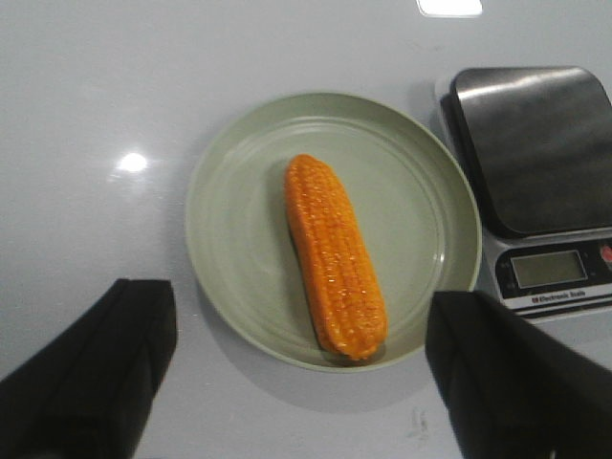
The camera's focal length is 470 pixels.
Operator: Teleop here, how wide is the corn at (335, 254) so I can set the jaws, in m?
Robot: 0.043m
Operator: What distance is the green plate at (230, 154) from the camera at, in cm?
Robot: 32.3cm
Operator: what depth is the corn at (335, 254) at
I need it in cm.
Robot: 28.2cm
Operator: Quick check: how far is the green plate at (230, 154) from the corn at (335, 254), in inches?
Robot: 4.1in
